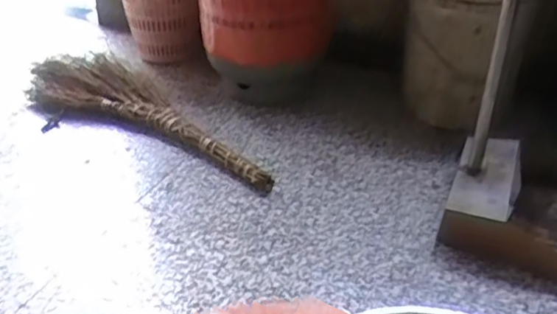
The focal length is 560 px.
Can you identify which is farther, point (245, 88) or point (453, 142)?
point (245, 88)

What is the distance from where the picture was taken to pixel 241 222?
1.040 m

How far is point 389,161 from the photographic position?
1.235 meters

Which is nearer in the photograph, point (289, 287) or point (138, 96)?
point (289, 287)

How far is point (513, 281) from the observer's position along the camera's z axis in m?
0.902

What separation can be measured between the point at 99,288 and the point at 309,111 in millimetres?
695

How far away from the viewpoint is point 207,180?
1153 millimetres

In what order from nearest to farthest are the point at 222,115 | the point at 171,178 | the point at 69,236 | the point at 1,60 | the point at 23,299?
the point at 23,299
the point at 69,236
the point at 171,178
the point at 222,115
the point at 1,60

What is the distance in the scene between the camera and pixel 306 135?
1297 mm

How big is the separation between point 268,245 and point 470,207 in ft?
1.183

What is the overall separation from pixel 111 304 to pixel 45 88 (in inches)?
27.59

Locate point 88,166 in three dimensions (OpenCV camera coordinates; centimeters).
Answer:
(-41.2, 2.2, 121.5)

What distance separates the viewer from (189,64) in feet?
5.325

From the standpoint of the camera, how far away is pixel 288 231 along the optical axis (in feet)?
3.327

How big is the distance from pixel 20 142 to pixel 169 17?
516 millimetres

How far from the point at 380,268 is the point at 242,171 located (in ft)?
1.137

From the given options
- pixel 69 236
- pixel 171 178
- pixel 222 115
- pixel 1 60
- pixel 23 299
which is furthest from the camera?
pixel 1 60

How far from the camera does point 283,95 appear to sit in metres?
1.404

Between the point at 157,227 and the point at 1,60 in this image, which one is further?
the point at 1,60

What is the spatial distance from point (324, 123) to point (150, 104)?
41.5 cm

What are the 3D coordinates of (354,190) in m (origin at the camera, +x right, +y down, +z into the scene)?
(0.152, 0.067, 1.121)

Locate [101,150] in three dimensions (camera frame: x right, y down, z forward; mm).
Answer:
(-398, -14, 1259)

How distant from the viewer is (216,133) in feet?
4.208
